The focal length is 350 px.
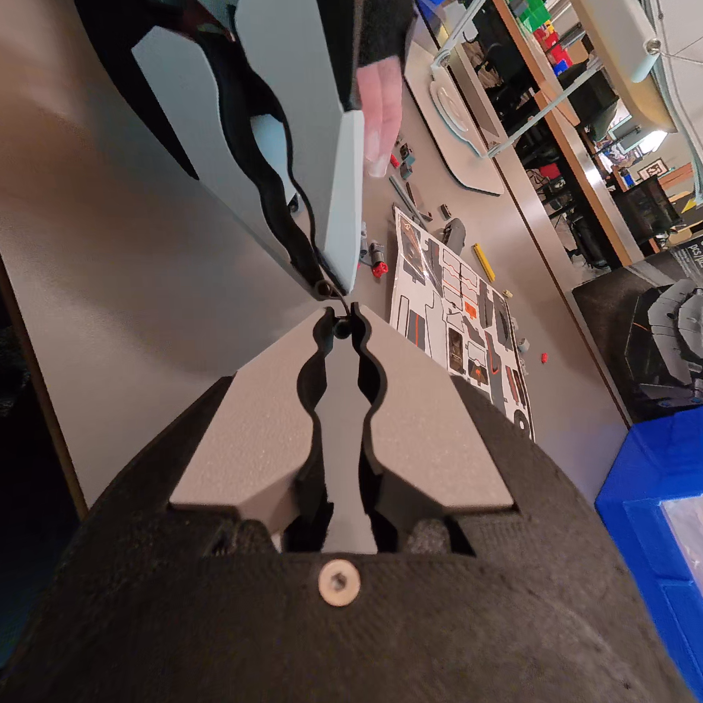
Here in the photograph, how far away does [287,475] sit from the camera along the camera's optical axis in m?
0.069

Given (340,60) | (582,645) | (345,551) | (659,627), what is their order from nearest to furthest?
(582,645)
(340,60)
(345,551)
(659,627)

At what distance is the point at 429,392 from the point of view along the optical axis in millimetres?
90

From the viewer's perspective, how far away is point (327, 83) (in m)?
0.097

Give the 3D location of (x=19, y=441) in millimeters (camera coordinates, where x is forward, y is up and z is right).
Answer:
(258, -68, -250)

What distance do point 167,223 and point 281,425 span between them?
11.4cm

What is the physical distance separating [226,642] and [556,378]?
41.4 centimetres

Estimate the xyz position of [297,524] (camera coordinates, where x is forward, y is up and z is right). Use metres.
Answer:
(0.138, -0.068, -0.021)

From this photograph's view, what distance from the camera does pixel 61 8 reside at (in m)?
0.143

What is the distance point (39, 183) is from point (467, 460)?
0.528ft

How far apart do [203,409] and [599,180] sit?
2.390m

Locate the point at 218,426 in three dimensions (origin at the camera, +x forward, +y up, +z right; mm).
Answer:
(79, -17, -30)

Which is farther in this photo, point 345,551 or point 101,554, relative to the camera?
point 345,551

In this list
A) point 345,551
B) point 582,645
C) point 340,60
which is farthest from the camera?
point 345,551

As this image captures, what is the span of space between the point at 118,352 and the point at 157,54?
0.314 ft

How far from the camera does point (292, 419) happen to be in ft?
0.266

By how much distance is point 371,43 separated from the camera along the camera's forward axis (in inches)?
4.47

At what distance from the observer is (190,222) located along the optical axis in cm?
15.1

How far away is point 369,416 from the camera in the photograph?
0.083m

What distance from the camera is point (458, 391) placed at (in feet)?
0.296

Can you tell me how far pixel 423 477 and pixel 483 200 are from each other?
0.445 meters

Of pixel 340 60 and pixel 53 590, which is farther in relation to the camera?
pixel 340 60

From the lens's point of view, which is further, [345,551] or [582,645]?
[345,551]
